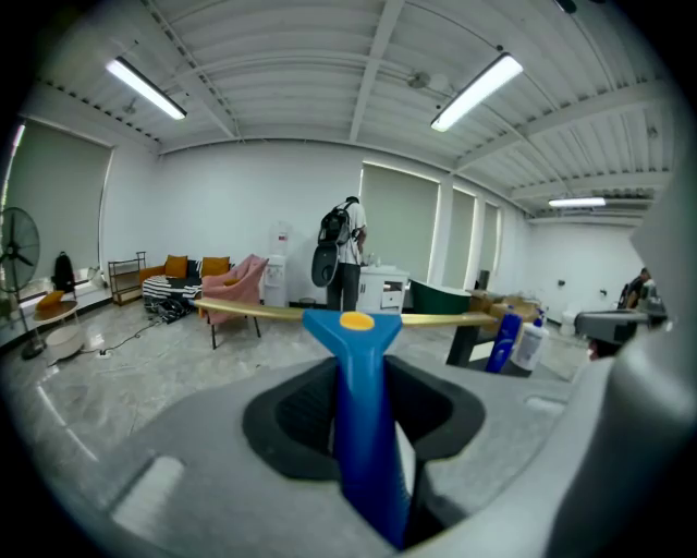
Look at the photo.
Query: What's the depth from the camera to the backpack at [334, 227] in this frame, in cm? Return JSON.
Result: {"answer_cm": 163.0}
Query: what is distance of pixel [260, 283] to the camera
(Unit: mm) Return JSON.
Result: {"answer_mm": 2306}
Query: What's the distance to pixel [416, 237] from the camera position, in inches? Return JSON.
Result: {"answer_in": 112.0}
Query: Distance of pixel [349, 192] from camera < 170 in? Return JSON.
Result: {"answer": true}
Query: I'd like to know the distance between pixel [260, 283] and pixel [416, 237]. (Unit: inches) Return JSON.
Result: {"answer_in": 107.8}
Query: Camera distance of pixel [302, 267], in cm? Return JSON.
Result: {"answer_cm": 244.2}
